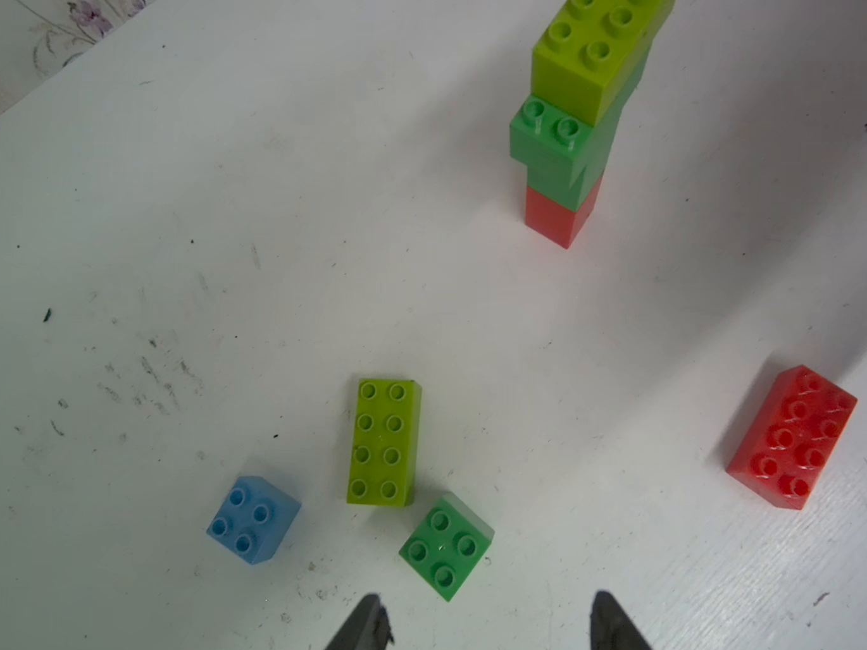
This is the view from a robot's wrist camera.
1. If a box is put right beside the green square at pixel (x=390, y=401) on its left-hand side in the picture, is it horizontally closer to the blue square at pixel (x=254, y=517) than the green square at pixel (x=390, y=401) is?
yes
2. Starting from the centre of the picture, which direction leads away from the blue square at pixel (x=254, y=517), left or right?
right
